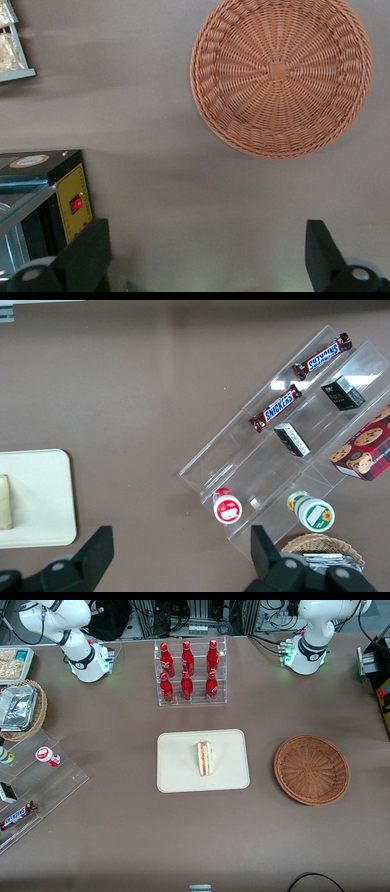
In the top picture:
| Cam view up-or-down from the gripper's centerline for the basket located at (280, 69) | up |
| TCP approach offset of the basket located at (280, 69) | 17 inches |
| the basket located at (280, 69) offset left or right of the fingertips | right by 4 inches |
